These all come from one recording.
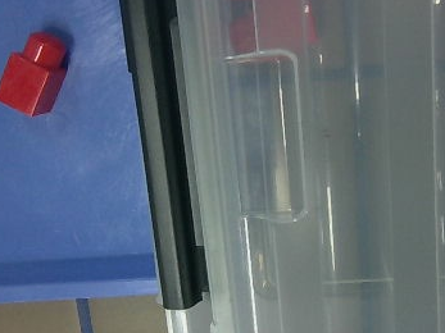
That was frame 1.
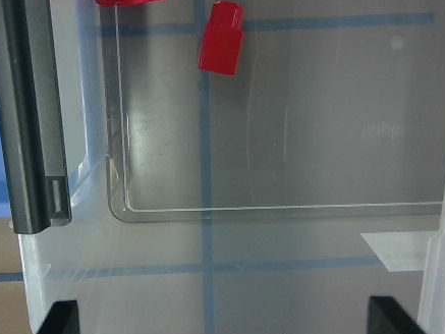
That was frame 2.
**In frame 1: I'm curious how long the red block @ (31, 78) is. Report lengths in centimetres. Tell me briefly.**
Physically, the red block @ (31, 78) is about 6.1 centimetres in length.

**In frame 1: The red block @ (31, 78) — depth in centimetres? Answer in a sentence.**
From the look of it, the red block @ (31, 78) is 42.4 centimetres from the camera.

